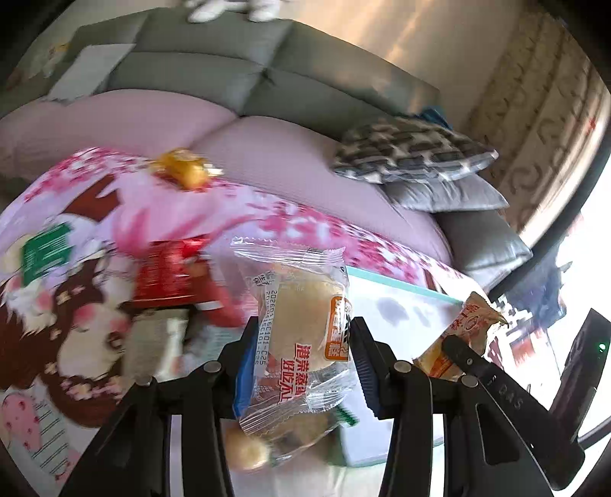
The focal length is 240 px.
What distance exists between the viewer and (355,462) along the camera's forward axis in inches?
6.33

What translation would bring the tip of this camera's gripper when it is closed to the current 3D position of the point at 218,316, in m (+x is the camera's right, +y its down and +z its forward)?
(-0.070, 0.009, 0.048)

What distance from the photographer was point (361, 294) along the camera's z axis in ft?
1.026

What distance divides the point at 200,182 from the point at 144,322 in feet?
0.763

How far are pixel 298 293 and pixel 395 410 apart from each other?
0.065 m

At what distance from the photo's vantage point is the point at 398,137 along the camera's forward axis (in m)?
0.493

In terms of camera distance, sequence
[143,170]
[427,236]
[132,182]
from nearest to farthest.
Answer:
[132,182], [143,170], [427,236]

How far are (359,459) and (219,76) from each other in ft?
3.711

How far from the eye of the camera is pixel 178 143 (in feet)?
1.463

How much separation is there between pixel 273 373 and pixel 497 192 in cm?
76.8

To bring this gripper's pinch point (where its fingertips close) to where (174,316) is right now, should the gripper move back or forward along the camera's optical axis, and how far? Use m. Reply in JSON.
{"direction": "forward", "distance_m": 0.034}

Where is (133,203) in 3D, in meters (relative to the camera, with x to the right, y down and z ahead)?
(-0.231, -0.080, 0.248)

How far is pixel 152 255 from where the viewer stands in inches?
7.35

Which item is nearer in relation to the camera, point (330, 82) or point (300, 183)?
point (300, 183)

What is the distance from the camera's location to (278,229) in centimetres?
33.5

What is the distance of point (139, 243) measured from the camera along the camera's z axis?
221 millimetres

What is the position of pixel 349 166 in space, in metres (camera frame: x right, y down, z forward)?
(0.108, -0.233, 0.523)

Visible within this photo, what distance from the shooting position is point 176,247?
19.3 cm

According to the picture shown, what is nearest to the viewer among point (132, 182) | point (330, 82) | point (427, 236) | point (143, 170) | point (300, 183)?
point (132, 182)

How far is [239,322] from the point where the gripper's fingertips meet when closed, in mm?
80

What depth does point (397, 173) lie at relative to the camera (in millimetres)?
506

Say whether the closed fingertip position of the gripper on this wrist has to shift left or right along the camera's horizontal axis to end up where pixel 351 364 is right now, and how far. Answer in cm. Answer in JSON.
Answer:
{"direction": "right", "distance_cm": 2.4}

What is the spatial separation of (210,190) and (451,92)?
144.0 cm

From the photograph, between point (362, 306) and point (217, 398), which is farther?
point (362, 306)

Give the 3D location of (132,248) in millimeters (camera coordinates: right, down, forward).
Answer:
(-195, -16, 214)

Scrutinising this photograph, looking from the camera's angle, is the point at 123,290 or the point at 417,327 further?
the point at 417,327

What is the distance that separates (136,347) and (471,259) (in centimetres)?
71.2
